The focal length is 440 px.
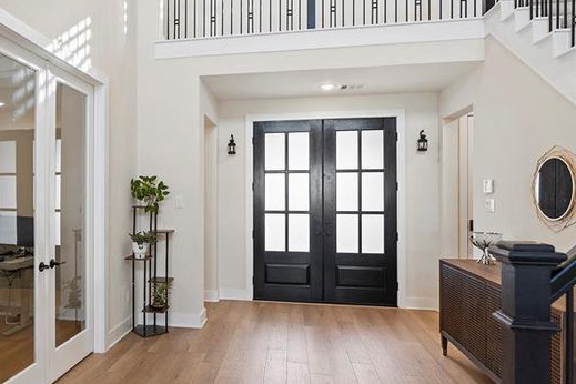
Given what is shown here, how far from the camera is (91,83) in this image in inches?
140

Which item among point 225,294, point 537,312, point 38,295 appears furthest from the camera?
point 225,294

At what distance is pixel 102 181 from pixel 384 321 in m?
3.36

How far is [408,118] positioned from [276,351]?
10.9ft

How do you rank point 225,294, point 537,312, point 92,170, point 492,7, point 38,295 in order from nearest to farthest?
point 537,312 → point 38,295 → point 92,170 → point 492,7 → point 225,294

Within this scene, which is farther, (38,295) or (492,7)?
(492,7)

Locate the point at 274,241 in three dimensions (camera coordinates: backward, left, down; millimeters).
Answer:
(-5806, 214, 639)

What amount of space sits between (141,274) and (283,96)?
9.33 feet

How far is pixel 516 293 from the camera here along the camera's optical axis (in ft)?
4.34

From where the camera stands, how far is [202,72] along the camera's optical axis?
4491 mm

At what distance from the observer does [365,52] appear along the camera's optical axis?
176 inches

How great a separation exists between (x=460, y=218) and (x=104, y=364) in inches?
171

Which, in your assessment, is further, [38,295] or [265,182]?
[265,182]

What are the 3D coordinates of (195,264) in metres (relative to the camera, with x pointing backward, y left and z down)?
(-4.49, 0.97, 0.75)

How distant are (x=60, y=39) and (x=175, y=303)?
2.78 m

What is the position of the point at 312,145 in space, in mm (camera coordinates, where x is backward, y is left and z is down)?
(-5798, -258, -582)

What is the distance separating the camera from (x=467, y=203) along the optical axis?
19.1 ft

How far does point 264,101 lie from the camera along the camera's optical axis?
19.1 feet

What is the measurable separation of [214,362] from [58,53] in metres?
2.65

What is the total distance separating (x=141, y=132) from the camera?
14.8ft

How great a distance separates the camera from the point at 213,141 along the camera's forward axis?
580cm

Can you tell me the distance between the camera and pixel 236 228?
5.80m

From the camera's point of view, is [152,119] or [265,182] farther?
[265,182]
